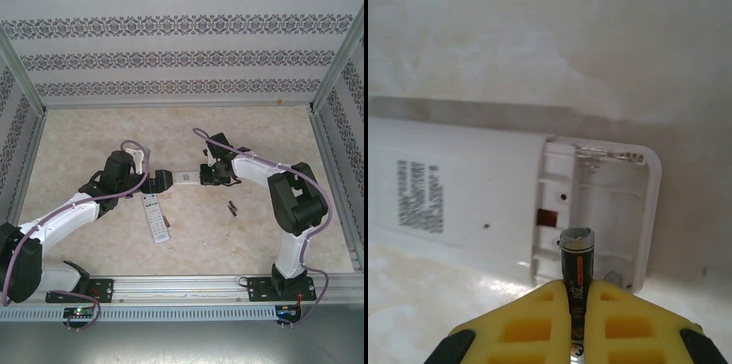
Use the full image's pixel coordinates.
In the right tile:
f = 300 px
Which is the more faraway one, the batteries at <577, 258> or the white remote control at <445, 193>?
the white remote control
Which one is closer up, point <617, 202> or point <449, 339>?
point <449, 339>
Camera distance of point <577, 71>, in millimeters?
103 mm
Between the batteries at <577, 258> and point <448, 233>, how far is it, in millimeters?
52 mm
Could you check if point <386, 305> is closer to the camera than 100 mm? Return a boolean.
false
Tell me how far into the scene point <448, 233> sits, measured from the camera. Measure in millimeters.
111 mm
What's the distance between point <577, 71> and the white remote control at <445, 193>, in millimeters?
63 mm
